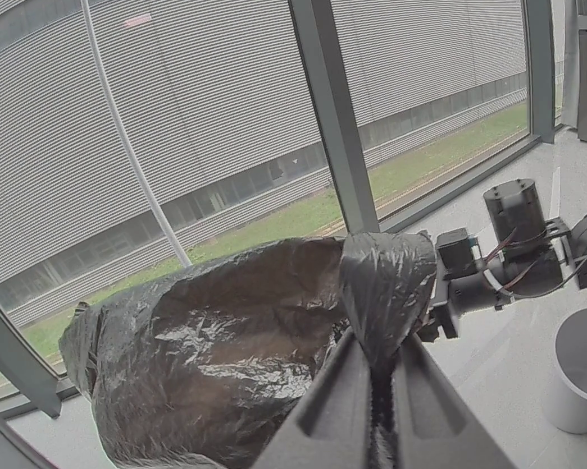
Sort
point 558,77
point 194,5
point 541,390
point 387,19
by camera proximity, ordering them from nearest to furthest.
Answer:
1. point 541,390
2. point 194,5
3. point 387,19
4. point 558,77

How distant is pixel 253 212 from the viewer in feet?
3.65

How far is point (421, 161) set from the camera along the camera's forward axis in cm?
127.0

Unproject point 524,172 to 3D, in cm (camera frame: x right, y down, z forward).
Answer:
(124.1, -29.6, 121.9)

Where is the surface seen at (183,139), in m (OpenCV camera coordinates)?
(-0.367, -0.291, 0.922)

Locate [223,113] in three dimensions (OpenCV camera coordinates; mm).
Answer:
(-243, -384, 919)

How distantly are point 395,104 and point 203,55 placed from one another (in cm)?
78.4

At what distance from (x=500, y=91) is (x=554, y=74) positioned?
0.39 metres

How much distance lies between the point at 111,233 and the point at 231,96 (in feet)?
2.04

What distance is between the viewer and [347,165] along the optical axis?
3.170 feet

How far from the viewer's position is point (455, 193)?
1.29 m

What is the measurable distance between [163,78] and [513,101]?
5.976 feet

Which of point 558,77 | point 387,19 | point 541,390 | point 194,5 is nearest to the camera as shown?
point 541,390

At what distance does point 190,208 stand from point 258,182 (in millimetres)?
258

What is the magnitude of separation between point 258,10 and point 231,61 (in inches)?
7.64

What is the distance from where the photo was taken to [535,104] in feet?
4.13

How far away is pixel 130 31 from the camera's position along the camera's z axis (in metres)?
0.72

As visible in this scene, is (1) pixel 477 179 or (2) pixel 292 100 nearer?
(2) pixel 292 100

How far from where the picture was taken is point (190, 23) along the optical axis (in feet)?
2.48

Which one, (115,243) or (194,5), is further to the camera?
(115,243)

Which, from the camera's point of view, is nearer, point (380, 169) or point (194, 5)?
point (194, 5)

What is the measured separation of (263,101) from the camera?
3.068ft

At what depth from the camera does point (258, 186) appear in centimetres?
107.4
